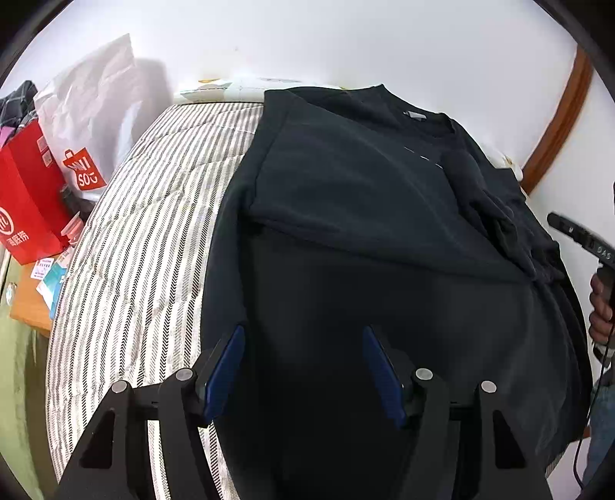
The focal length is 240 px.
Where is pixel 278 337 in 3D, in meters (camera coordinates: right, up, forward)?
(-0.015, -0.041, 0.131)

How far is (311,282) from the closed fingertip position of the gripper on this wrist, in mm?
34

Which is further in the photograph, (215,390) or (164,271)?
(164,271)

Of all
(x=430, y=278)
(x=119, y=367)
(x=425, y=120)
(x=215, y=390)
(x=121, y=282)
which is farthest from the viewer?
(x=425, y=120)

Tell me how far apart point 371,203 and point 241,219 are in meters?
0.10

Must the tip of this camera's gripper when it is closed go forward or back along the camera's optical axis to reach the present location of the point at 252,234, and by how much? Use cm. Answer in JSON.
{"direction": "forward", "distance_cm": 2.9}

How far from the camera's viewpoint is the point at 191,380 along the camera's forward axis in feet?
0.23

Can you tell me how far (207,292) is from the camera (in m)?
0.13

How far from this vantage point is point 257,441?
9.9 centimetres

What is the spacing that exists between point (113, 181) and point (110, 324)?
165mm

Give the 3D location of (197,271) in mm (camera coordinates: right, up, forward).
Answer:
(-73, -4, 150)

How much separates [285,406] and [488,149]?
0.67m

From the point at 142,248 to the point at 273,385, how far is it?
136 mm

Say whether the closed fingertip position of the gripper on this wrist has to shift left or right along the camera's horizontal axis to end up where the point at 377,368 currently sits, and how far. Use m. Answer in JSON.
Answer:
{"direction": "right", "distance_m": 0.031}

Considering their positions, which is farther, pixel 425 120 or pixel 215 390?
pixel 425 120

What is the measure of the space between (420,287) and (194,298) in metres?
0.16

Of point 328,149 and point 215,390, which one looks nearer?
point 215,390

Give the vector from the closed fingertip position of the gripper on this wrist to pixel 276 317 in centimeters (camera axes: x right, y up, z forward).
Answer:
(-1.6, 0.4, 0.7)

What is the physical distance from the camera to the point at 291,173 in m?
0.18

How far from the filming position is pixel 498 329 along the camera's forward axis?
156 mm

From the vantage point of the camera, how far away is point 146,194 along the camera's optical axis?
17.9cm

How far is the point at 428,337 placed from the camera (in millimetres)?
146

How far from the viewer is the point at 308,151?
0.20 m

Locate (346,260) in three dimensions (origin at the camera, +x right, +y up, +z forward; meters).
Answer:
(0.030, 0.004, 0.167)

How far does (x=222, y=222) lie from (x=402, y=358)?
0.426 feet

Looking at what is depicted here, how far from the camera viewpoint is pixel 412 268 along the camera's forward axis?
17.5 cm

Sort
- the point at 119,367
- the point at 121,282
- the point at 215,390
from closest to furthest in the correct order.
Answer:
the point at 215,390, the point at 119,367, the point at 121,282
